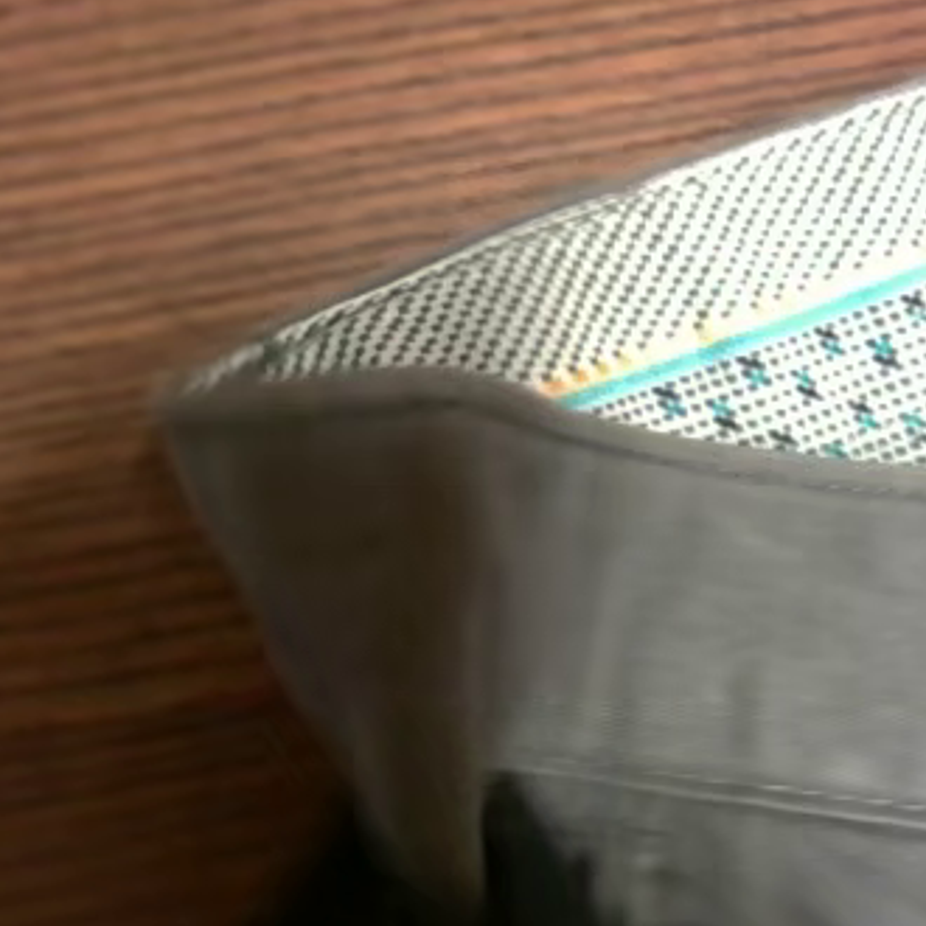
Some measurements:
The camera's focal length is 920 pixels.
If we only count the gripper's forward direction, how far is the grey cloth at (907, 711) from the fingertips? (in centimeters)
~0.8 cm
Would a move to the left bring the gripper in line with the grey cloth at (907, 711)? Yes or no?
no
